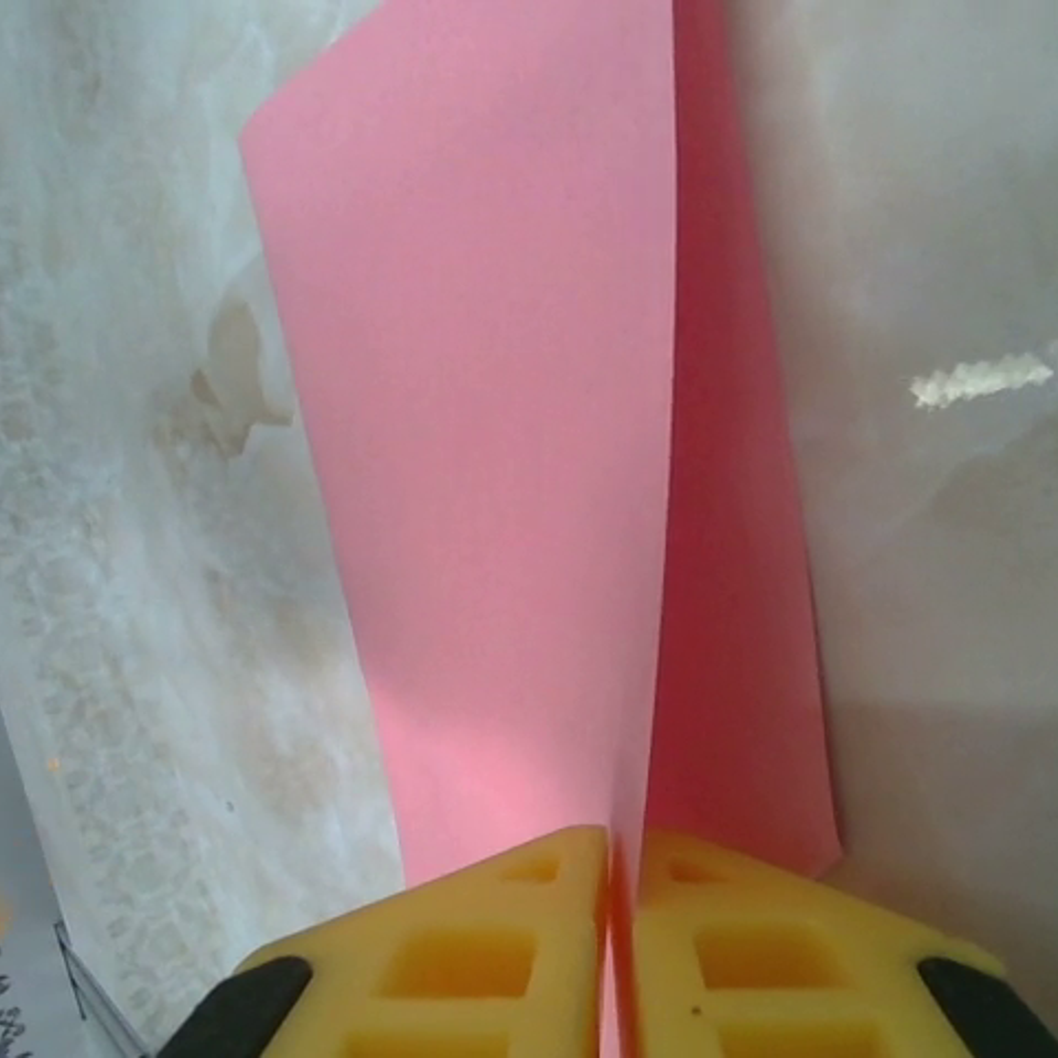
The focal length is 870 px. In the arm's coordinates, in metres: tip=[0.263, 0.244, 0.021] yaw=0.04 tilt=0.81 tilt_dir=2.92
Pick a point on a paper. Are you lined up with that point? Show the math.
Paper: pixel (503, 274)
Spot straight below the gripper: (685, 825)
Gap right in the picture ≈ -0.029 m
Gap up in the picture ≈ 0.062 m
Picture right, in the arm's axes = (cos(yaw), sin(yaw)) = (cos(0.04), sin(0.04)) = (0.999, 0.040)
Picture up, in the arm's axes = (-sin(yaw), cos(yaw)) = (-0.040, 0.999)
Move = gap right × picture right + gap up × picture up = -0.029 × (0.999, 0.040) + 0.062 × (-0.040, 0.999) = (-0.031, 0.061) m
New position = tip + move = (0.263, 0.244) + (-0.031, 0.061) = (0.232, 0.305) m
Distance to move = √((-0.031)² + 0.061²) = 0.068 m
Lined up (within 0.02 m)? 0.068 ≥ 0.02, so no
